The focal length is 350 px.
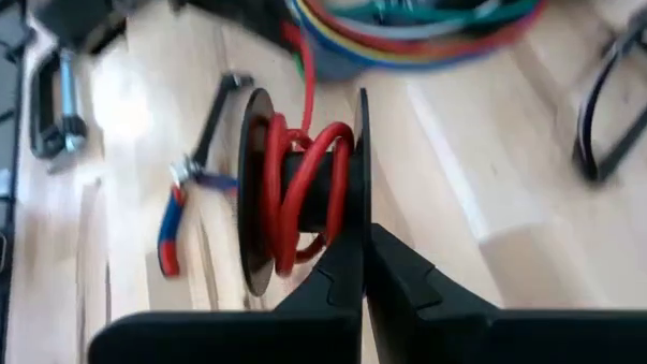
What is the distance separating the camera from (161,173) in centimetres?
33.5

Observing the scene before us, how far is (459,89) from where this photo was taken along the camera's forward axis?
249 millimetres

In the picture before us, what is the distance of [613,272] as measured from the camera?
189 millimetres

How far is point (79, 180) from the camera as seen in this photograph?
0.377 metres

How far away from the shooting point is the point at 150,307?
297mm

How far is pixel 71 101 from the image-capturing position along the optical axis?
1.305 feet

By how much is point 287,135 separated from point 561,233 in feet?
0.589

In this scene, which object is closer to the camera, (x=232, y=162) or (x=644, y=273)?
(x=644, y=273)

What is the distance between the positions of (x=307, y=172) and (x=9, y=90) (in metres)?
0.589

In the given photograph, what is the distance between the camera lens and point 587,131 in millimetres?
190

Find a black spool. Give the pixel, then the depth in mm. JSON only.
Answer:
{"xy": [304, 190], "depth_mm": 112}

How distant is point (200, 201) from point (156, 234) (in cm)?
5.4

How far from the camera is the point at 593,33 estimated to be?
0.226 metres

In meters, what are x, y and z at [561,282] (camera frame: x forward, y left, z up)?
(0.196, -0.136, -0.057)

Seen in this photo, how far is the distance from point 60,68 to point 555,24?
0.532 metres

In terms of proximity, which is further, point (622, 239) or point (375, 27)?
point (375, 27)

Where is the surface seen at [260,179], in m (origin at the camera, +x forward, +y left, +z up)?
(0.114, 0.021, 0.001)

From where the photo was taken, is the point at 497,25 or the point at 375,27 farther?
the point at 375,27
